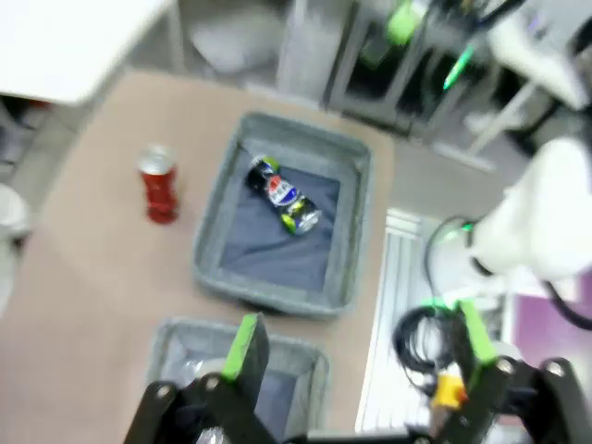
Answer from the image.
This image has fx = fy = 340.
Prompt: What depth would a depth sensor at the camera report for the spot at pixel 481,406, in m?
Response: Roughly 0.07 metres

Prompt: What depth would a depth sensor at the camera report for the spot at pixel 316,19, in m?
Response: Roughly 1.48 metres

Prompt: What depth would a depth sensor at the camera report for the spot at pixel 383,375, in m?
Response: Roughly 0.61 metres

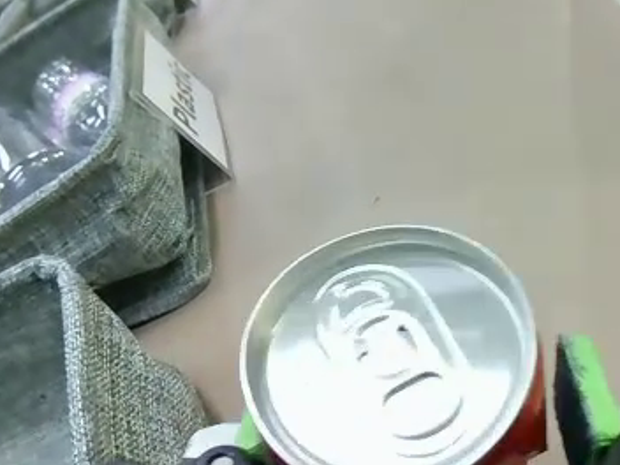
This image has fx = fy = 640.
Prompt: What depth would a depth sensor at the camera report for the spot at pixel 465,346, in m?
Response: Roughly 0.12 metres

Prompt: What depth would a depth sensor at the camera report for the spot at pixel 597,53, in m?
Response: Roughly 0.35 metres

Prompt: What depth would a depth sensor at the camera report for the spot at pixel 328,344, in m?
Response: Roughly 0.13 metres

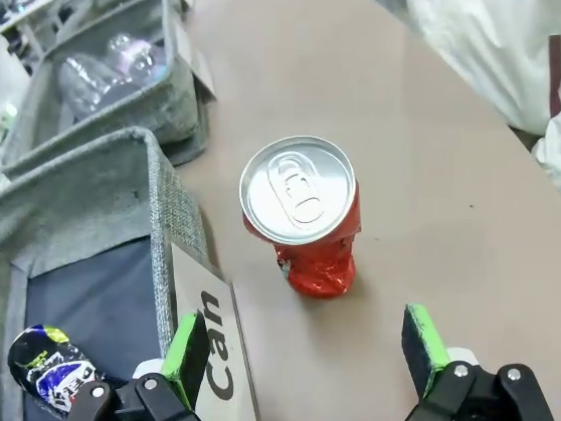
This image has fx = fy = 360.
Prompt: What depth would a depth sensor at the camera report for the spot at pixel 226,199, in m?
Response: Roughly 0.32 metres

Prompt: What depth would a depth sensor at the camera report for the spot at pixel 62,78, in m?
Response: Roughly 0.44 metres

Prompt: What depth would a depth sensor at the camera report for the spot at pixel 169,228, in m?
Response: Roughly 0.21 metres

